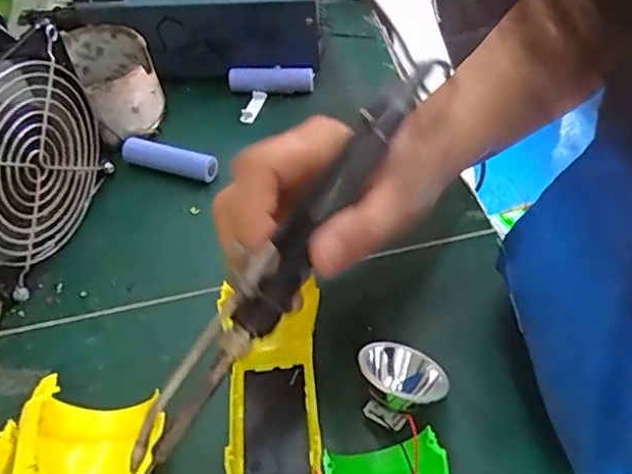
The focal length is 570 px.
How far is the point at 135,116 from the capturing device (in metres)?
0.408

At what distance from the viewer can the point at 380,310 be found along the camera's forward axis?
0.336 m

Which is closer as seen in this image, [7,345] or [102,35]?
[7,345]

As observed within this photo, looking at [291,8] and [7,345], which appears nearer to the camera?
[7,345]

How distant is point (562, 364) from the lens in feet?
0.732

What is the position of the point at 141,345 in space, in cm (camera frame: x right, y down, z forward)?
(-9.4, 5.8, 31.8)

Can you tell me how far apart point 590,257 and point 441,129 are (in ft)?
0.420

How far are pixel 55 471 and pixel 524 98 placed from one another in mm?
305

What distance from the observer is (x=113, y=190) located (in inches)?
15.48

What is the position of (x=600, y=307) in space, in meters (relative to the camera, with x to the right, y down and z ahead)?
(0.099, 0.024, 0.196)

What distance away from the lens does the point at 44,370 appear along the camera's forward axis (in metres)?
0.314

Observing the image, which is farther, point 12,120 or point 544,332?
point 12,120

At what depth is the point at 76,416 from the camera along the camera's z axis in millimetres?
281

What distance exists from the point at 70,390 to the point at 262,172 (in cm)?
16.7

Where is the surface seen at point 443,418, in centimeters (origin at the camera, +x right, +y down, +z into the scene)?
(6.3, 8.9, 28.3)

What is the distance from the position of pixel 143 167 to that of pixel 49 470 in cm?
20.9

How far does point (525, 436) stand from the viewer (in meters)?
0.277

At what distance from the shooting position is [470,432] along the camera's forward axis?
0.280 m

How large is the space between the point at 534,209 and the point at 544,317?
45 mm

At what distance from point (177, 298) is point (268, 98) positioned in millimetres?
185

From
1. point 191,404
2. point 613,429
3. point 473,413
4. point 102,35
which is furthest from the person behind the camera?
point 102,35

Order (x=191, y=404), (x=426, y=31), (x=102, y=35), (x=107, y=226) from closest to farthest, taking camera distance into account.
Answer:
(x=191, y=404) < (x=107, y=226) < (x=102, y=35) < (x=426, y=31)

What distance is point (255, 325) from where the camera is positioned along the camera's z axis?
9.10 inches
